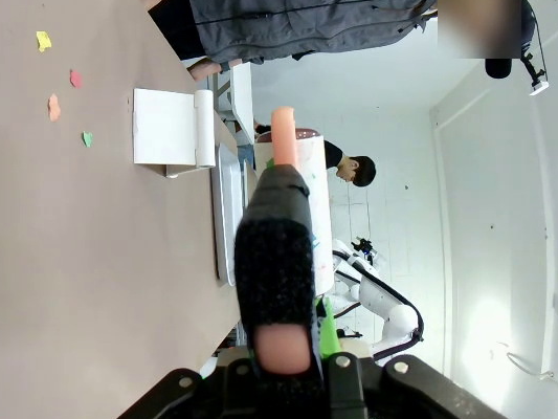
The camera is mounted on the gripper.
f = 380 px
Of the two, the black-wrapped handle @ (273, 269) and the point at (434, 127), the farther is the point at (434, 127).
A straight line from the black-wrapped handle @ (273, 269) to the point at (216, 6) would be seventy-six centimetres long.
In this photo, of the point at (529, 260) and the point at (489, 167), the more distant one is the point at (489, 167).
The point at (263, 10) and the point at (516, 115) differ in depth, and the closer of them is the point at (263, 10).
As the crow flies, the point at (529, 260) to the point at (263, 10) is two hundred seventy centimetres.
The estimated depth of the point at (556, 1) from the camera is one hundred seventy-two centimetres.
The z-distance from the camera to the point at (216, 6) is seventy centimetres.
